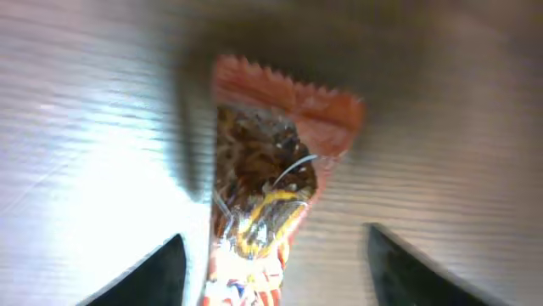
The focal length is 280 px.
Tell me the distance from the viewpoint to the point at (483, 127). A rough figure will do.
Answer:
Approximately 125 mm.
Which would the camera see as farther away: the point at (63, 85) or the point at (521, 69)?
Answer:
That's the point at (521, 69).
Can you tell how far the point at (114, 106) is from the camera? A rough figure will do.
Answer:
Somewhere near 96 mm.
how far away is the point at (332, 121) from the camera in this shot
A rough figure will do.
Answer:
It's about 104 mm away.
